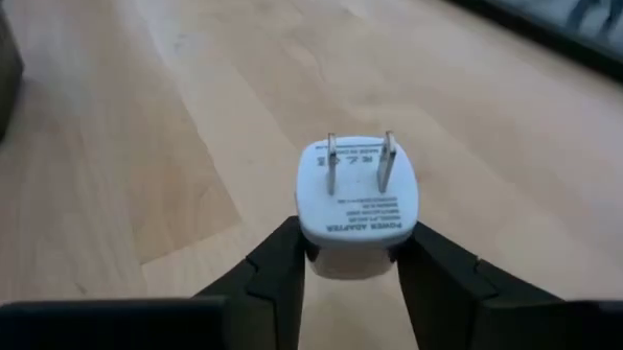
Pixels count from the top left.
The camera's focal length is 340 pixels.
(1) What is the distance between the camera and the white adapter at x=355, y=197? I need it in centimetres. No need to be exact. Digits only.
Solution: 9
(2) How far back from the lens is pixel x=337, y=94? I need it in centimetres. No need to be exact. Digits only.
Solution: 25
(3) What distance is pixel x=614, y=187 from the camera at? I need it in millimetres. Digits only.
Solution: 188
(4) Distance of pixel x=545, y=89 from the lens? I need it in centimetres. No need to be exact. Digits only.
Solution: 26
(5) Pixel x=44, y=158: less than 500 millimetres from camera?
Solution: yep
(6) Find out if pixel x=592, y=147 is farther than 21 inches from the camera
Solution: nope
